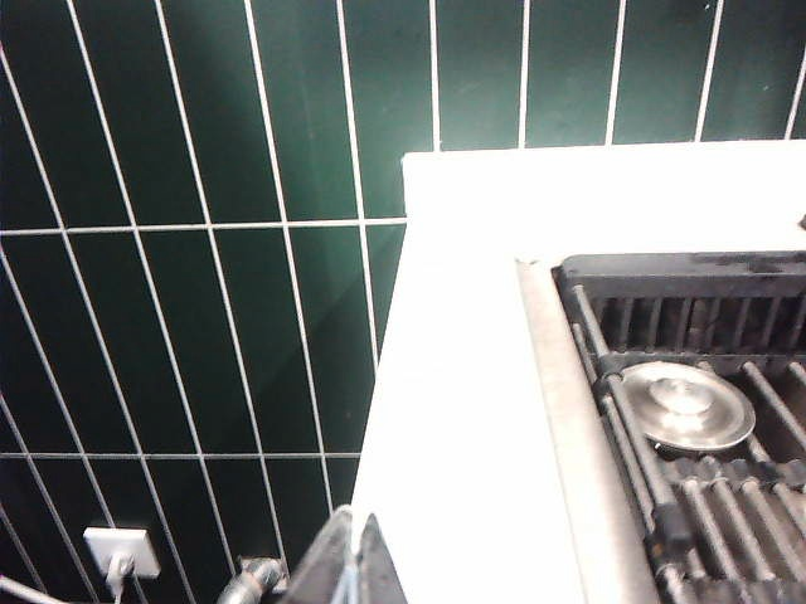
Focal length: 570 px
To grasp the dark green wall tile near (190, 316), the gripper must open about 7.0 cm.
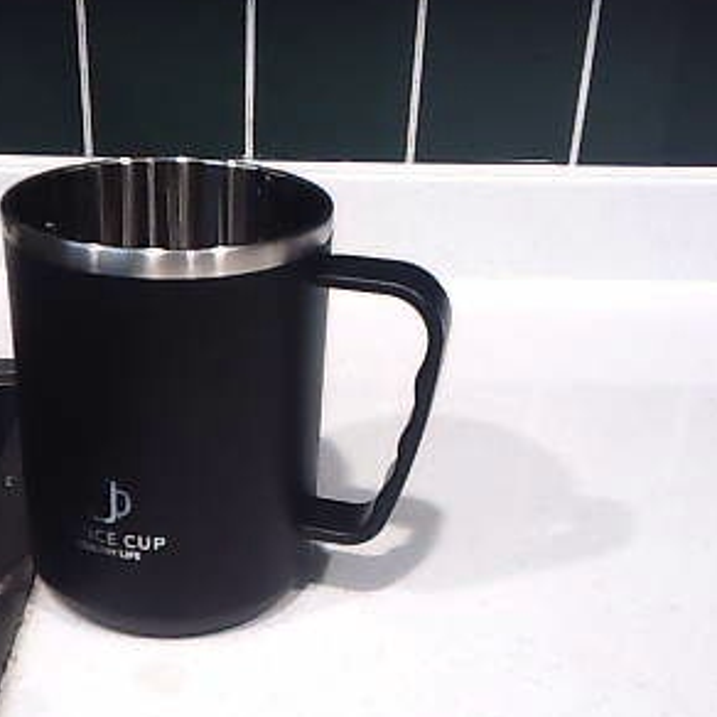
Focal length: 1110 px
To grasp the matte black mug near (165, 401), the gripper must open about 10.6 cm.
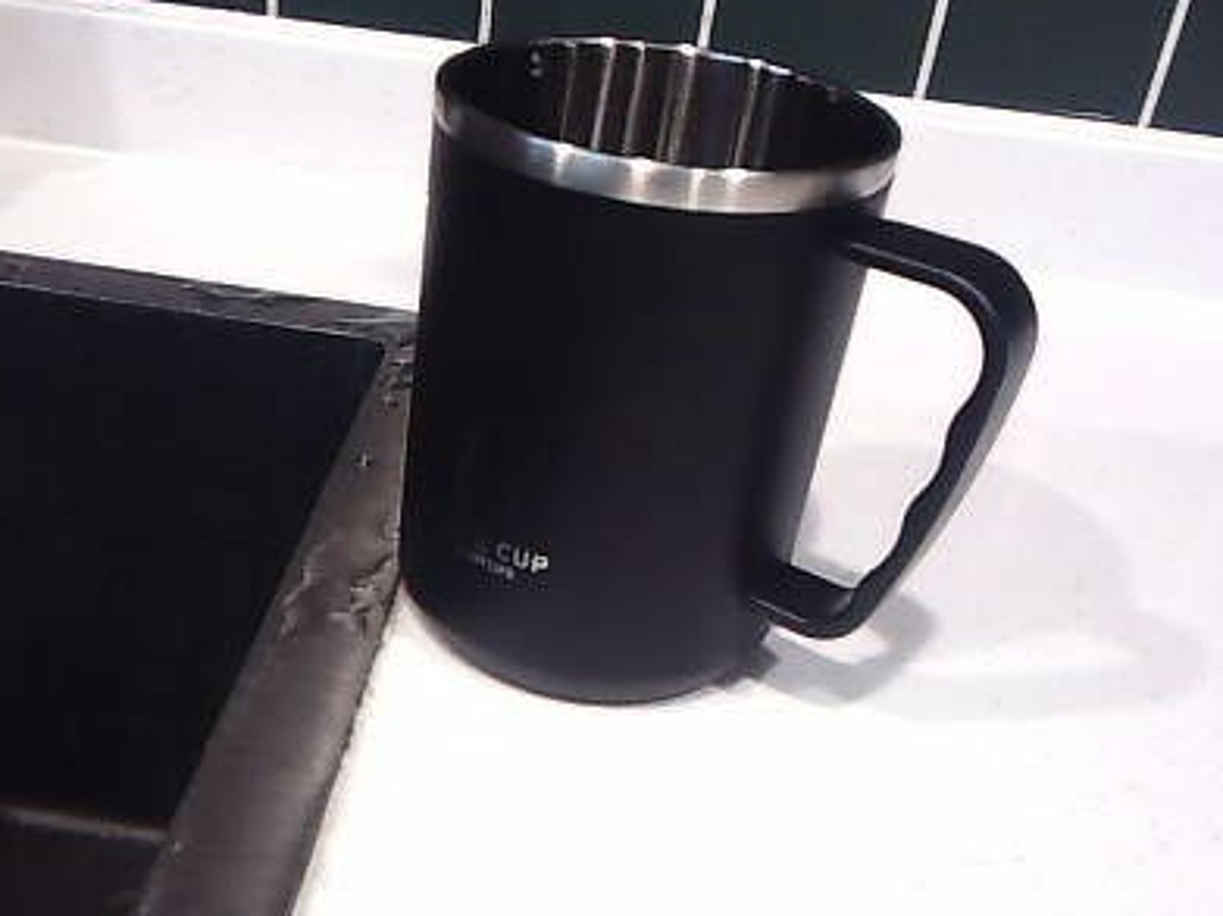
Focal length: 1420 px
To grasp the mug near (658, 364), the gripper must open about 10.6 cm.
